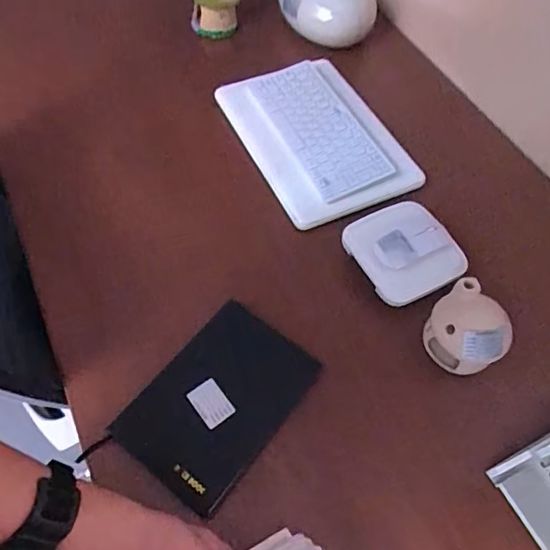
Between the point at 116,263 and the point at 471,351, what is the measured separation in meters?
0.669

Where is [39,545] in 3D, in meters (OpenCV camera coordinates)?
(-0.172, 0.197, 0.360)

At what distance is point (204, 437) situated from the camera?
631mm

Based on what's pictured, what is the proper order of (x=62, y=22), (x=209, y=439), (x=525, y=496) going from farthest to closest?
(x=62, y=22), (x=209, y=439), (x=525, y=496)

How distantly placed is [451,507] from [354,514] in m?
0.107

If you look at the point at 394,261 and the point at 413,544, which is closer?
the point at 413,544

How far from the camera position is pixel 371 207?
2.415 ft

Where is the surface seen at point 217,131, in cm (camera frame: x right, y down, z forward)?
(-10.4, -26.0, 89.2)

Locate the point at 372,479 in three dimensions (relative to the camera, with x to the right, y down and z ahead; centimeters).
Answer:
(11.4, 23.7, 57.4)

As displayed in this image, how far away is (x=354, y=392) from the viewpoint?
615 millimetres

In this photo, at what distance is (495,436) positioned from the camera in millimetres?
573

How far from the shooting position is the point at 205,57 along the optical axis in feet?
3.187

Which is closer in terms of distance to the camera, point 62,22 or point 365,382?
point 365,382

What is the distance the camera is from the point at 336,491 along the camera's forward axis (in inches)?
22.56

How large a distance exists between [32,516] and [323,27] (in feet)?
2.862

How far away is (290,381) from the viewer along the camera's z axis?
2.074 feet

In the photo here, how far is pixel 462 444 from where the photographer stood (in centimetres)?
57.3

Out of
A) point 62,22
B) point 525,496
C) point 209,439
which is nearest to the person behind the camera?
point 525,496

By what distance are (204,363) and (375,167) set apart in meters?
0.376

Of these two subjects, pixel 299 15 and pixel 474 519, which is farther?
pixel 299 15

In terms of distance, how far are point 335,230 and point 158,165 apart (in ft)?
1.284

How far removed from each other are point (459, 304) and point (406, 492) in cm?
22.5

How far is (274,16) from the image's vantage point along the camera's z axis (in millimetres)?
969
